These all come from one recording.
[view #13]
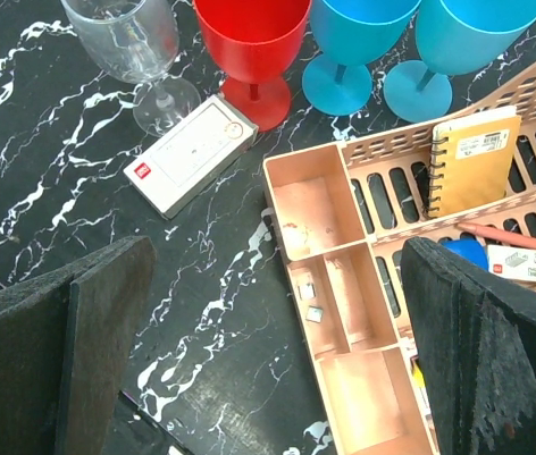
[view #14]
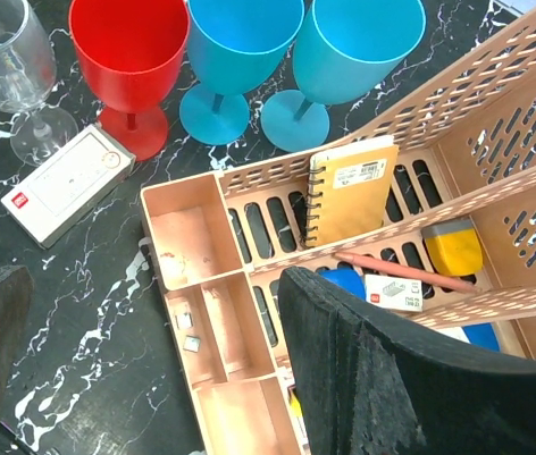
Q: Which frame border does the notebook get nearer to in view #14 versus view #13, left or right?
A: left
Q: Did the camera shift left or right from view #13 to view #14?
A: right
